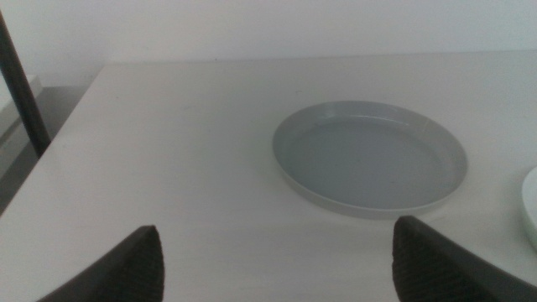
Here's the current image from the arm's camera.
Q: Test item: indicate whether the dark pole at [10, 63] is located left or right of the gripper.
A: left
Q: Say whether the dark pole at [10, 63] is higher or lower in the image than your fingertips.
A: higher
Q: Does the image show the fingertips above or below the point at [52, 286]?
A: above
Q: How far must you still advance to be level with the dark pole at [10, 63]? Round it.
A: ~27cm
